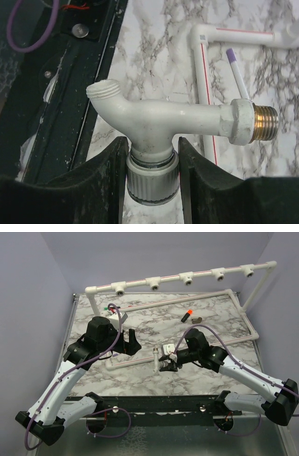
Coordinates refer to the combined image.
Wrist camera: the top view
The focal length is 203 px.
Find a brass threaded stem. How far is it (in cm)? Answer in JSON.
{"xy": [265, 123], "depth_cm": 10.6}
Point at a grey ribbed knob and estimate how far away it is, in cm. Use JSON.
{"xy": [151, 184], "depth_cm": 12.3}
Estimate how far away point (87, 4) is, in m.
0.393
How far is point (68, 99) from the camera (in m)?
0.343
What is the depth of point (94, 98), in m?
0.115
